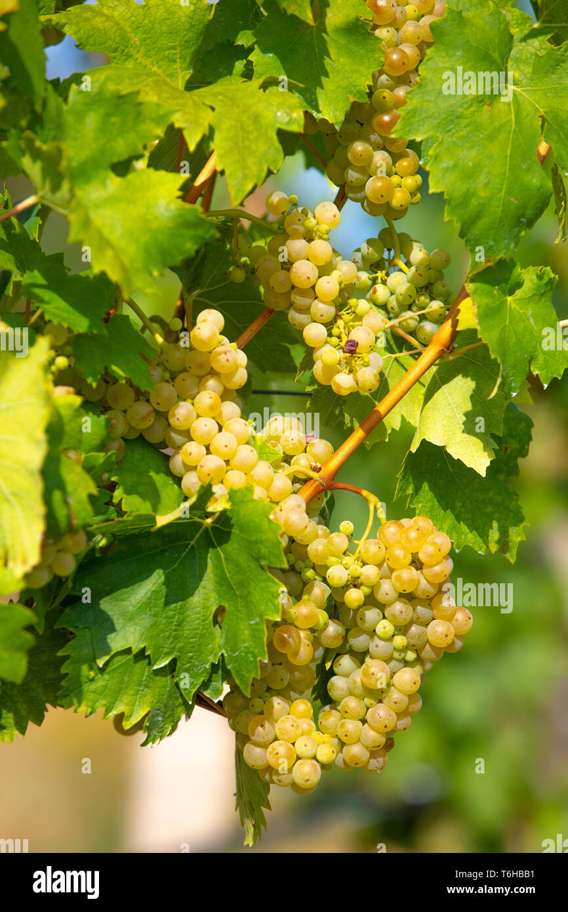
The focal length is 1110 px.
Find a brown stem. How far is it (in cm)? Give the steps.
Position in the image: (387, 402)
Edge pixels: (304, 499), (467, 292)
Size in pixels = sqrt((467 - 304)**2 + (499 - 292)**2) = 263 px
Real size ~ 13.8 cm
Distance from the camera = focal length * real size / size in pixels = 1110 * 13.8 / 263 = 58.2 cm
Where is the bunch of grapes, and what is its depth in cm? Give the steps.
Position in the image: (363, 638)
Edge pixels: (281, 785), (406, 519)
Size in pixels = sqrt((406 - 281)**2 + (785 - 519)**2) = 294 px
Real size ~ 15.5 cm
Distance from the camera = focal length * real size / size in pixels = 1110 * 15.5 / 294 = 58.5 cm
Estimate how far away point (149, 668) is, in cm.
54.7
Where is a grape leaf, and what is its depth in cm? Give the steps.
Position in the image: (187, 593)
Edge pixels: (67, 626), (282, 560)
Size in pixels = sqrt((282 - 67)**2 + (626 - 560)**2) = 225 px
Real size ~ 11.0 cm
Distance from the camera = focal length * real size / size in pixels = 1110 * 11.0 / 225 = 54.3 cm
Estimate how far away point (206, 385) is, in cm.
56.6
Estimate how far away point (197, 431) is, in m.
0.556
